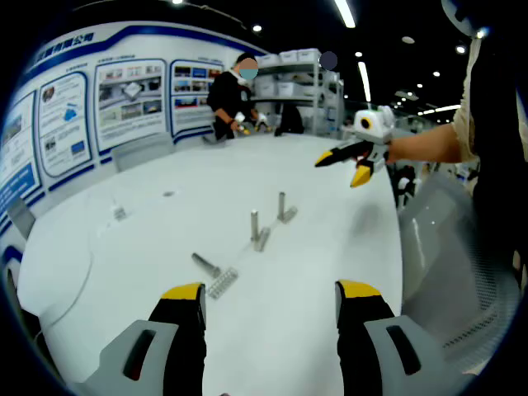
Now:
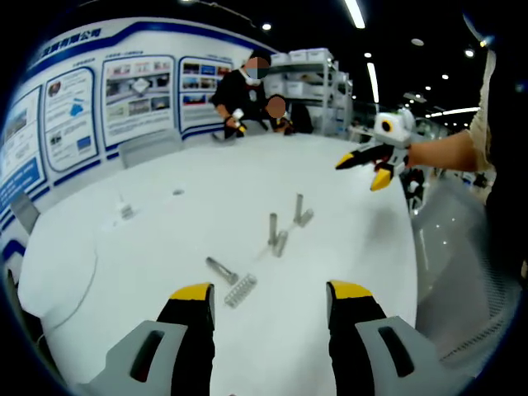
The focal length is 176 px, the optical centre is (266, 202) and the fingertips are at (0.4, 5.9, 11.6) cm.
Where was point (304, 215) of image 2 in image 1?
[287, 212]
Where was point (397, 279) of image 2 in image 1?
[382, 272]
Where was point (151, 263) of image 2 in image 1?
[142, 261]
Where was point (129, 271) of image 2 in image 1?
[122, 270]
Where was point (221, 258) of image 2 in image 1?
[205, 254]
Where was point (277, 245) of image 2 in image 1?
[259, 241]
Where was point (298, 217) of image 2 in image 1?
[281, 214]
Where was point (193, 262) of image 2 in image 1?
[181, 259]
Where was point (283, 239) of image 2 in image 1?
[265, 236]
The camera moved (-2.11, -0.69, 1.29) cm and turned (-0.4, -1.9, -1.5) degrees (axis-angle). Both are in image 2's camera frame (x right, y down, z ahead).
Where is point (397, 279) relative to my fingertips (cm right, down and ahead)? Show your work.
In image 1: (382, 272)
Lens distortion: too large to triangulate
Depth: about 20.5 cm
Right of the camera: about 21.1 cm
Down from the camera: about 12.5 cm
From the fingertips = (right, down, depth) - fingertips = (21.1, 12.5, 20.5) - (0.4, 5.9, 11.6) = (20.7, 6.6, 8.9) cm
Would closing now pinch that exact spot? no
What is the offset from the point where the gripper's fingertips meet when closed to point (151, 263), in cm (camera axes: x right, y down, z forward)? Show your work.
In image 1: (142, 261)
Lens distortion: too large to triangulate
Depth: about 23.2 cm
Right of the camera: about -19.1 cm
Down from the camera: about 10.2 cm
From the fingertips = (right, down, depth) - fingertips = (-19.1, 10.2, 23.2) - (0.4, 5.9, 11.6) = (-19.5, 4.3, 11.6) cm
Would closing now pinch that exact spot? no
